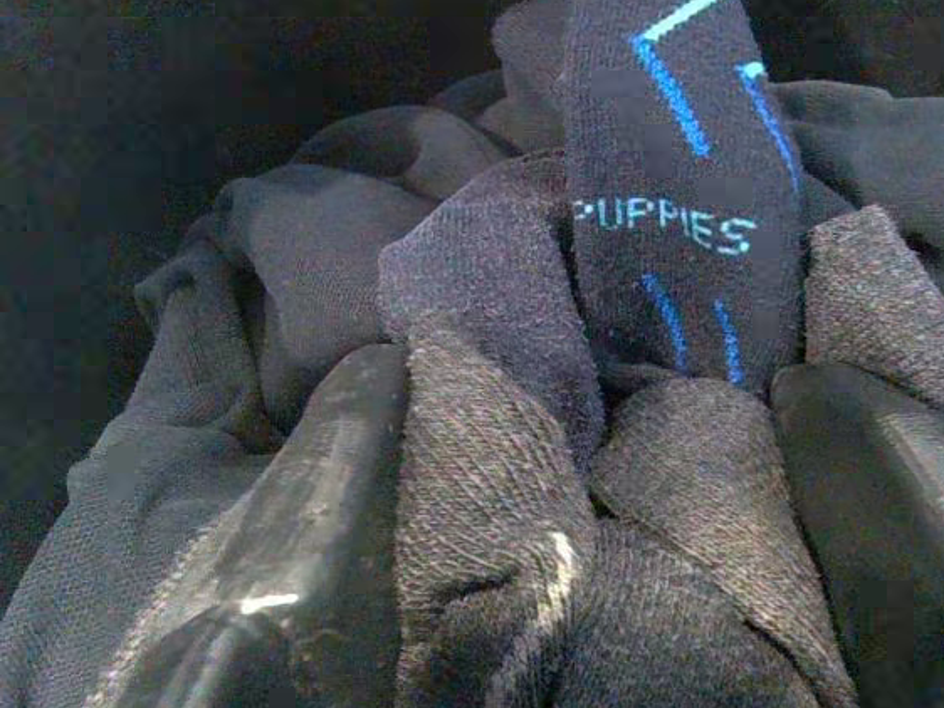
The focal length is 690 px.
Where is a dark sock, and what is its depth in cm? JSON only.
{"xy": [672, 161], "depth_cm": 9.8}
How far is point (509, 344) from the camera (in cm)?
9.4
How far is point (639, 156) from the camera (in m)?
0.098
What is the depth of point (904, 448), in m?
0.073
